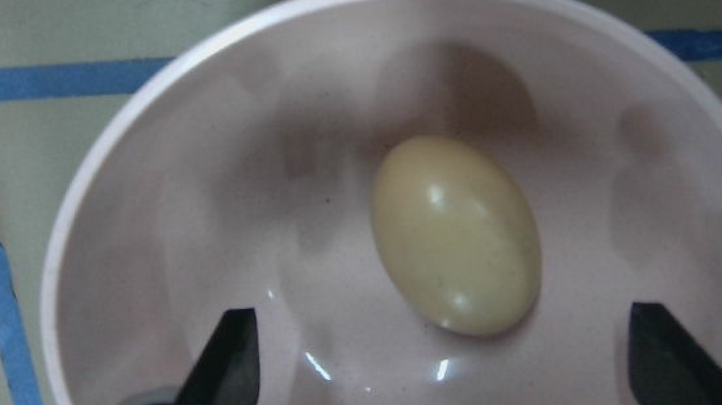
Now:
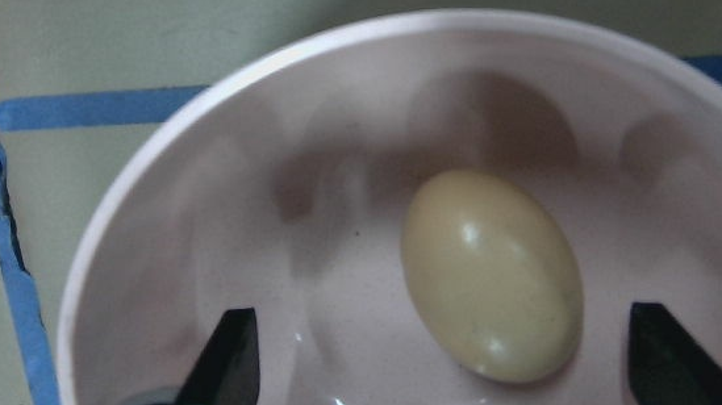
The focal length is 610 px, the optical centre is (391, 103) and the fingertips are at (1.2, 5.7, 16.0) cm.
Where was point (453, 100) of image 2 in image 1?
[420, 70]
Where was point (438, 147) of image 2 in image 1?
[407, 117]
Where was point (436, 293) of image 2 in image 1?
[404, 252]
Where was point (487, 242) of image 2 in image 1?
[451, 202]
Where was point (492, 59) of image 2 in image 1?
[458, 28]
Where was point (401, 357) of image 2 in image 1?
[370, 317]
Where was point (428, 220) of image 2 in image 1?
[396, 183]
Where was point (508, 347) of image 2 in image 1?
[471, 301]
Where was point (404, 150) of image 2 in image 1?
[374, 120]
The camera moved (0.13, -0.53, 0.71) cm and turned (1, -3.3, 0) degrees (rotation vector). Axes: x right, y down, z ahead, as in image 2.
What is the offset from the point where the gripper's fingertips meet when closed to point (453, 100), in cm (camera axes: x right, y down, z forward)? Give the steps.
Same point in image 1: (420, 70)
Lens distortion: small
Corrected for the turn = (420, 70) rotated by (-1, 3.3, 0) degrees = (455, 81)
Parallax in y = 81 - 100 = -19 px
Pixels from centre = 81 - 103 = -22 px
Depth = (focal length × move down - pixels from centre × move ahead) / parallax = (610 × (-0.53) - (-22) × 0.71) / (-19) = (-323.3 - (-15.62)) / (-19) = -307.68 / (-19) = 16.2 cm
Right of the camera = (x - centre x) × depth / focal length = (453 - 391) × 16.2 / 610 = 1.6 cm
Down from the camera = (y - centre y) × depth / focal length = (100 - 103) × 16.2 / 610 = -0.1 cm
Offset = (right, down, depth) - fingertips = (1.6, -0.1, 16.2) - (1.2, 5.7, 16.0) = (0.4, -5.8, 0.2) cm
Between the fingers? no
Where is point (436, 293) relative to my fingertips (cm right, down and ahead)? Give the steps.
Same point in image 1: (404, 252)
Lens distortion: small
Corrected for the turn = (404, 252) rotated by (-1, 3.3, 0) degrees = (439, 264)
Parallax in y = 264 - 293 = -29 px
Pixels from centre = 264 - 103 = 161 px
Depth = (focal length × move down - pixels from centre × move ahead) / parallax = (610 × (-0.53) - 161 × 0.71) / (-29) = (-323.3 - 114.31) / (-29) = -437.61 / (-29) = 15.1 cm
Right of the camera = (x - centre x) × depth / focal length = (436 - 391) × 15.1 / 610 = 1.1 cm
Down from the camera = (y - centre y) × depth / focal length = (293 - 103) × 15.1 / 610 = 4.7 cm
Offset = (right, down, depth) - fingertips = (1.1, 4.7, 15.1) - (1.2, 5.7, 16.0) = (-0.1, -1.0, -0.9) cm
Between the fingers? maybe
